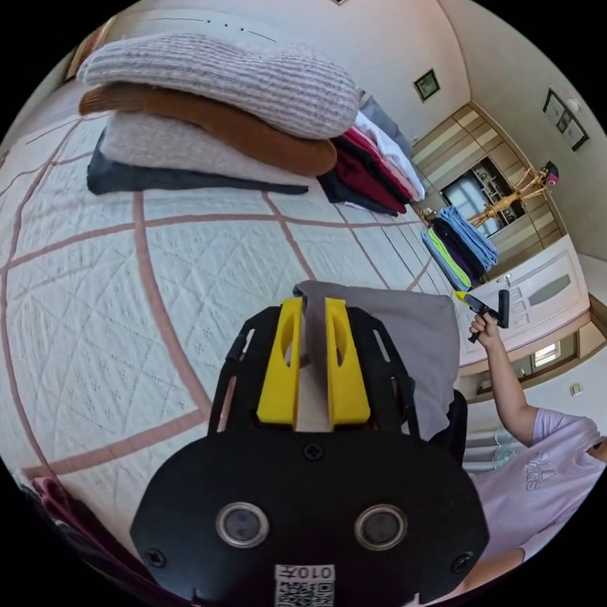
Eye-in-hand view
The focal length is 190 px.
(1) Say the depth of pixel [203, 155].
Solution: 0.164 m
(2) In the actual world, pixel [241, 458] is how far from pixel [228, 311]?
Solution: 0.151 m
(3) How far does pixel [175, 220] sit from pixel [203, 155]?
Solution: 0.081 m
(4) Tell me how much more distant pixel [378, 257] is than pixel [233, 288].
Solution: 0.221 m
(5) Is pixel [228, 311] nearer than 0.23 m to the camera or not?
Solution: yes
